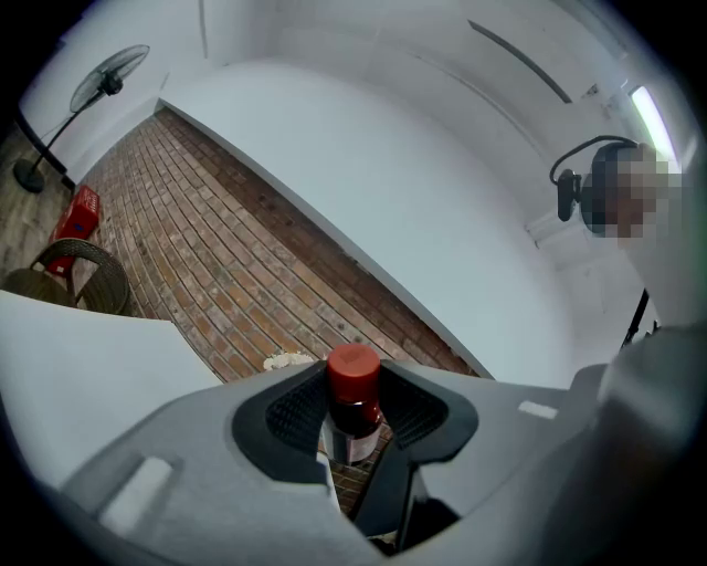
1. What's the depth to point (289, 283), in millimetres? Roughly is fine.
Its depth is about 621 millimetres.
2. please estimate depth for the bottle seen at (354, 407)
[millimetres] Roughly is fine.
Close to 96 millimetres.
3. camera to point (493, 199) distance pls
[millimetres] Roughly is fine.
The camera is 984 millimetres from point (493, 199).
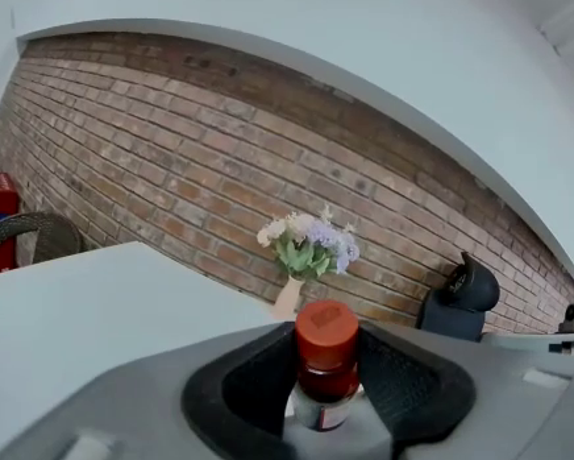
4. What's the depth to point (287, 248), in millimetres? Roughly is fine.
Its depth is about 523 millimetres.
5. please estimate depth for point (504, 245)
[millimetres] Roughly is fine.
Close to 548 millimetres.
6. camera to point (274, 79) distance pls
[millimetres] Roughly is fine.
The camera is 560 millimetres from point (274, 79).
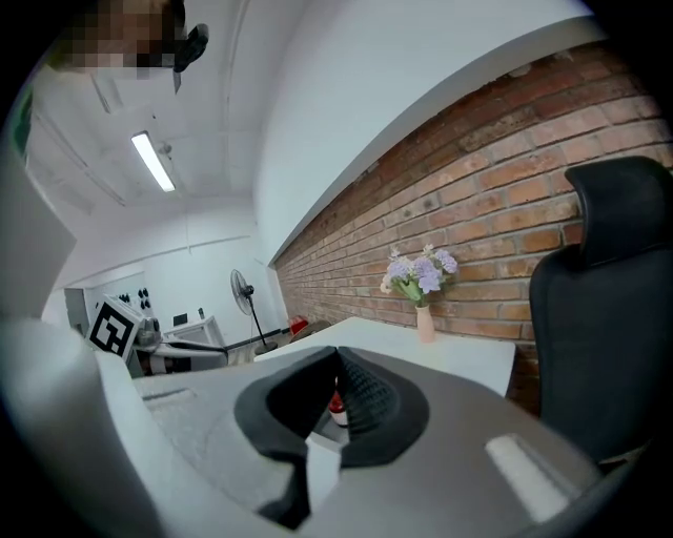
7. What's the depth to the bottle seen at (338, 409), in millimetres? Roughly is fine.
Its depth is about 239 millimetres.
8. please estimate depth for point (318, 181)
[millimetres] Roughly is fine.
Close to 730 millimetres.
9. camera to point (274, 190) distance pls
[millimetres] Roughly is fine.
The camera is 1458 millimetres from point (274, 190).
